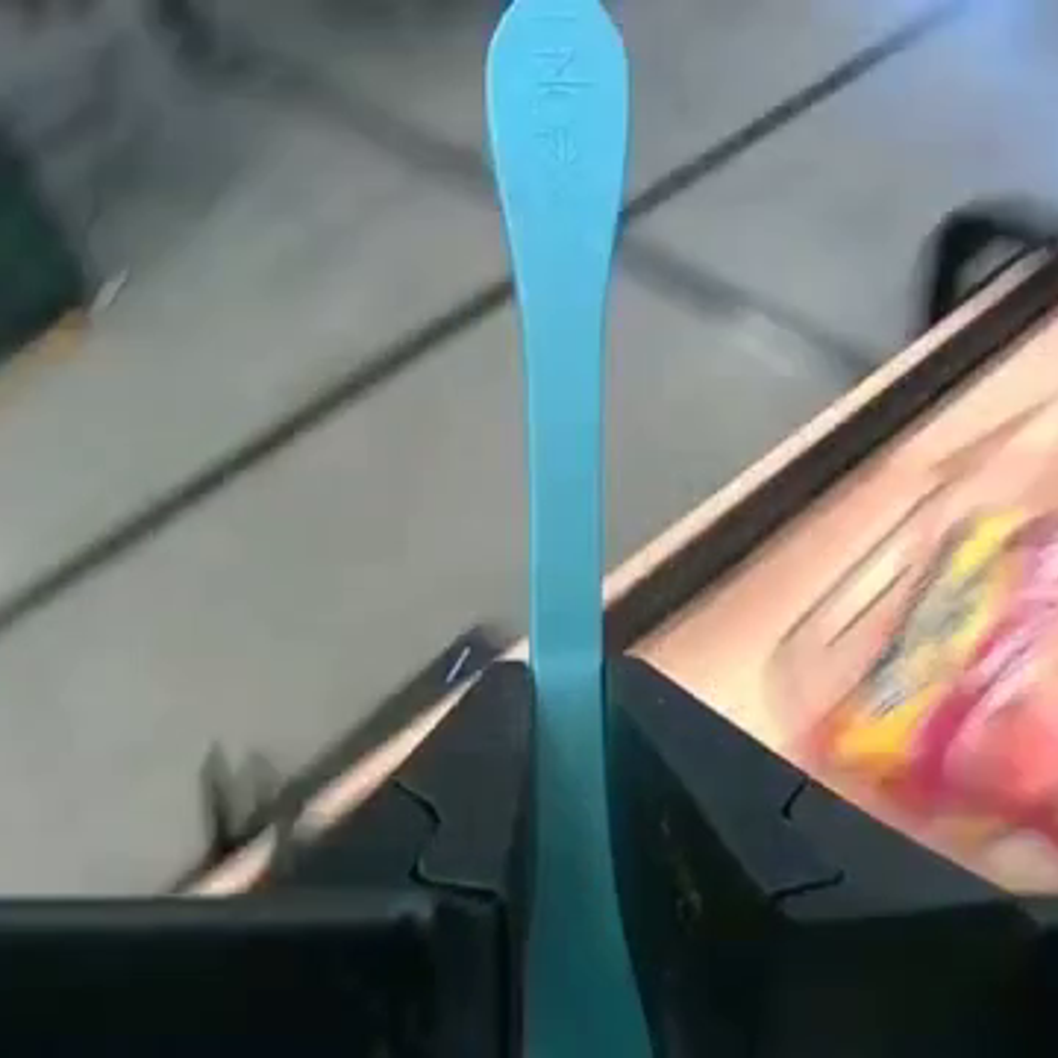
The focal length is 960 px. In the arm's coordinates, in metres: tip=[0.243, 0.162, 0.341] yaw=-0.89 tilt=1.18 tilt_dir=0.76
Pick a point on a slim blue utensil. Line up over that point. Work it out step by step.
Slim blue utensil: at (556, 354)
Spot straight below the gripper: (576, 704)
Gap right in the picture ≈ 0.003 m
Gap up in the picture ≈ 0.029 m
Picture right, in the arm's axes = (cos(yaw), sin(yaw)) = (cos(-0.89), sin(-0.89)) = (0.629, -0.777)
Picture up, in the arm's axes = (-sin(yaw), cos(yaw)) = (0.777, 0.629)
Move = gap right × picture right + gap up × picture up = 0.003 × (0.629, -0.777) + 0.029 × (0.777, 0.629) = (0.024, 0.016) m
Target = tip + move = (0.243, 0.162) + (0.024, 0.016) = (0.267, 0.178) m
Distance to move = √(0.024² + 0.016²) = 0.029 m
Lined up already (within 0.02 m)? 0.029 ≥ 0.02, so no
